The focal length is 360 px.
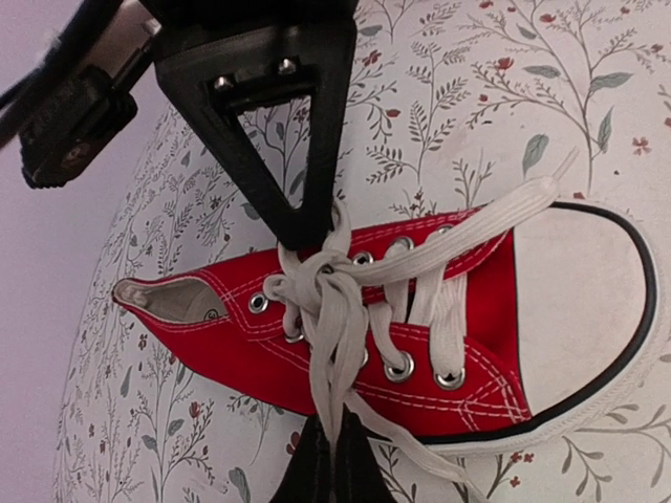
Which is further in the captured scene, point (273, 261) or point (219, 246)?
point (219, 246)

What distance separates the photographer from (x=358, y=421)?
0.084m

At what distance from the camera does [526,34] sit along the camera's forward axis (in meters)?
0.181

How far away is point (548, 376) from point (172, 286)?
0.572ft

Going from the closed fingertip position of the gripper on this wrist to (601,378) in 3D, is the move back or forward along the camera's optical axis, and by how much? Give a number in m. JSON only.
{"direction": "back", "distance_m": 0.023}

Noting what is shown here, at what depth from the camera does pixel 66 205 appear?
16.80 inches

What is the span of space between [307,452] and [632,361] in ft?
0.279

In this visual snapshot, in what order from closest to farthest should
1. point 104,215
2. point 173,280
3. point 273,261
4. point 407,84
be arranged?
point 273,261, point 173,280, point 407,84, point 104,215

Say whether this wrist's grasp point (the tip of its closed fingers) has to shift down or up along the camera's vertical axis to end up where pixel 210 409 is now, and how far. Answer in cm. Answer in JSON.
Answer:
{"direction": "down", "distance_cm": 5.2}

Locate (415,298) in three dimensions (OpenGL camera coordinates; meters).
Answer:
(0.027, -0.017, -0.112)

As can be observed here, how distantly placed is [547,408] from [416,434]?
0.043 m

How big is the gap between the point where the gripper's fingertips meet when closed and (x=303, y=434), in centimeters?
1.7

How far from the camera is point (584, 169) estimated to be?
132 millimetres

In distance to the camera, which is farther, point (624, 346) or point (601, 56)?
point (601, 56)

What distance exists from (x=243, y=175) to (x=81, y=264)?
472 millimetres

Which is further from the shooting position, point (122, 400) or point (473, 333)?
point (122, 400)

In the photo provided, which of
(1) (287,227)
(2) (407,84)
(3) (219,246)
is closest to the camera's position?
(1) (287,227)

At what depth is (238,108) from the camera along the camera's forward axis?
11.8cm

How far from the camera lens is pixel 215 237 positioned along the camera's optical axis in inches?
10.91

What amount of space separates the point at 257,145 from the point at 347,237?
202 mm

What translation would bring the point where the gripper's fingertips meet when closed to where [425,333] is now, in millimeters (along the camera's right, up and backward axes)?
(28, 25, -10)

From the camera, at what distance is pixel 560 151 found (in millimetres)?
143

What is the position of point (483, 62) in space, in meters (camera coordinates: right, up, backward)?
(0.096, 0.117, -0.192)

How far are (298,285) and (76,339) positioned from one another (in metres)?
0.469

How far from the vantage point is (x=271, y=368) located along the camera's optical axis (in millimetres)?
132

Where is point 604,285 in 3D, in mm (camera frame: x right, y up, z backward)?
(73, -10, -76)

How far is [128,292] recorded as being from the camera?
0.592 ft
